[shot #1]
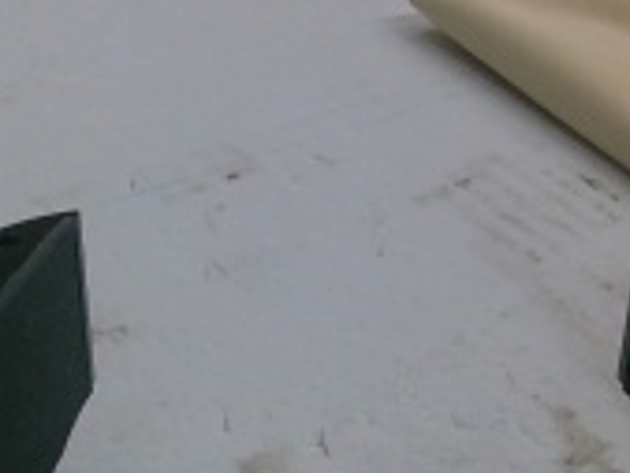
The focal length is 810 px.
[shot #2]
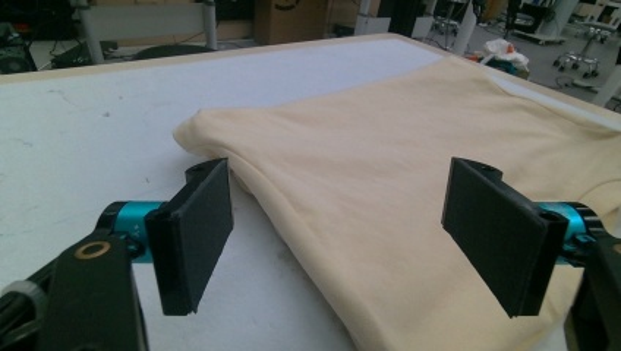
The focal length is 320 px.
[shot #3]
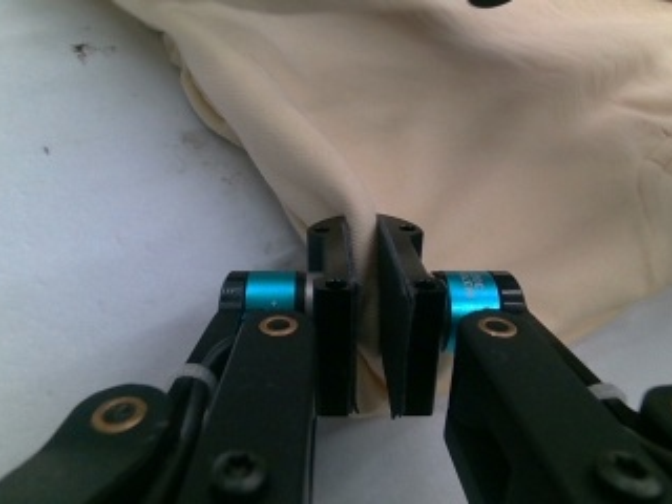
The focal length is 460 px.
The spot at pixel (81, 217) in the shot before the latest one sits 0.181 m from the camera.
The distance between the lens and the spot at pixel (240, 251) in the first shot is 0.215 m.
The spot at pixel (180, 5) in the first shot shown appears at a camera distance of 0.318 m.
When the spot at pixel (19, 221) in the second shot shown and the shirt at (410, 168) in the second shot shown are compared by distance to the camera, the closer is the spot at pixel (19, 221) in the second shot shown.
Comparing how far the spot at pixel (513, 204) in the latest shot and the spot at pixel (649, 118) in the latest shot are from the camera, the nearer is the spot at pixel (513, 204) in the latest shot.
